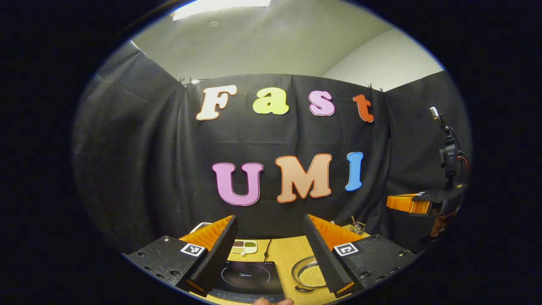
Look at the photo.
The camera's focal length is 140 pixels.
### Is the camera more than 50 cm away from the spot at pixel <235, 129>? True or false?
True.

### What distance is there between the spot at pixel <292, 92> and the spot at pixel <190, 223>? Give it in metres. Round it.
1.23 m.

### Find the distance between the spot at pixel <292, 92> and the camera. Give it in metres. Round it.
0.79 m.

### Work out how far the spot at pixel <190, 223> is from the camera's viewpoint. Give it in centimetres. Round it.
70 cm.

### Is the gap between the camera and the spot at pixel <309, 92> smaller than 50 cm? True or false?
False.

